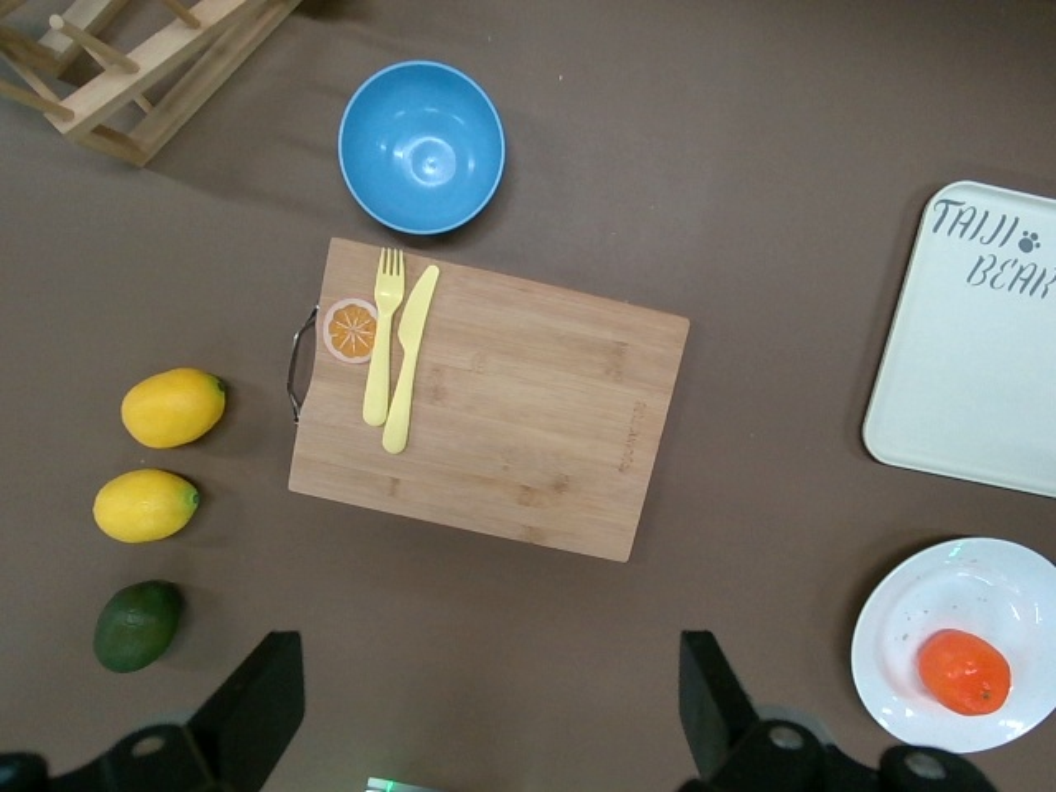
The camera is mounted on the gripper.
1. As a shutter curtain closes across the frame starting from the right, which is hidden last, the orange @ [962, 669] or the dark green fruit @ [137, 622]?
The dark green fruit.
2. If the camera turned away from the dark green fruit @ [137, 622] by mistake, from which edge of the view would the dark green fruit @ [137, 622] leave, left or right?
Left.
